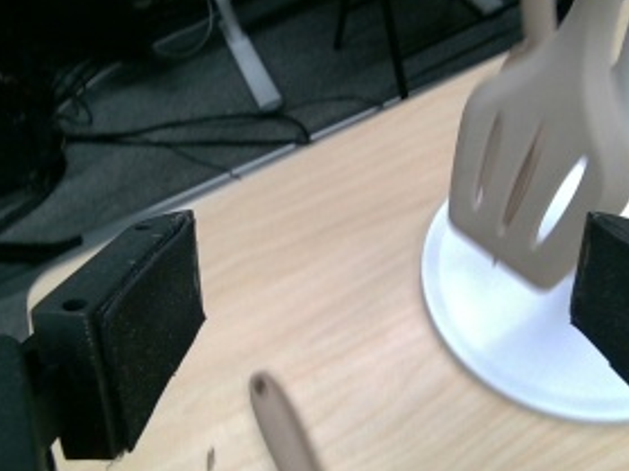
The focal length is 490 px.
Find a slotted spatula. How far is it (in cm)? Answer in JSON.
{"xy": [553, 116], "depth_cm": 19.6}
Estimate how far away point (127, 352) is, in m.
0.074
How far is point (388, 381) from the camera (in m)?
0.328
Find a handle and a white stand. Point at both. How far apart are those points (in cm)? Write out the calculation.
Handle: pixel (280, 427), depth ≈ 30.7 cm
White stand: pixel (510, 334), depth ≈ 32.3 cm
Difference in the image plane ≈ 16.0 cm
Depth difference = 32.3 − 30.7 = 1.6 cm
Total distance = √(difference in the image plane² + depth difference²) = √(16.0² + 1.6²) = 16.1 cm
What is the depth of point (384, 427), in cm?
31.3
